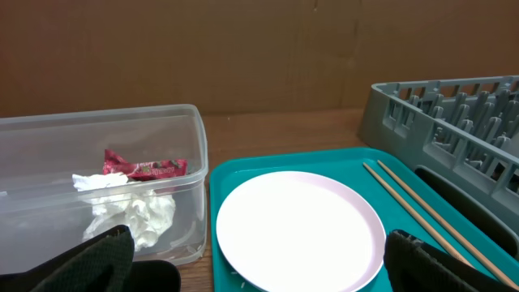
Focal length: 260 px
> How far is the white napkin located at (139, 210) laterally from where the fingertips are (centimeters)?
10.6 cm to the left
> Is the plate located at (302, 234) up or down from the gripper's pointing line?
Down
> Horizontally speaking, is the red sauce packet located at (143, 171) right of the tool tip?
No
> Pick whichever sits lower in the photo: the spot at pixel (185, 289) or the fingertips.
The spot at pixel (185, 289)
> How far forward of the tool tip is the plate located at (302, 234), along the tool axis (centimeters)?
About 15.7 cm
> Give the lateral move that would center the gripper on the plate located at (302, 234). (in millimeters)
48 mm to the right
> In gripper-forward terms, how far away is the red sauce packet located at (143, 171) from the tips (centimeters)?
About 22.2 cm
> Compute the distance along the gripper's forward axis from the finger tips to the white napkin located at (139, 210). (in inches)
About 4.4 in
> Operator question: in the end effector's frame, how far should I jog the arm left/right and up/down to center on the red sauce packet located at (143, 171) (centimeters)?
15.2 cm to the left, 10.7 cm down
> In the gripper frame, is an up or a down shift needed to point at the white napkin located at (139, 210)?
Down
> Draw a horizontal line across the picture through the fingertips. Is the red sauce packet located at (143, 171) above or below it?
Above
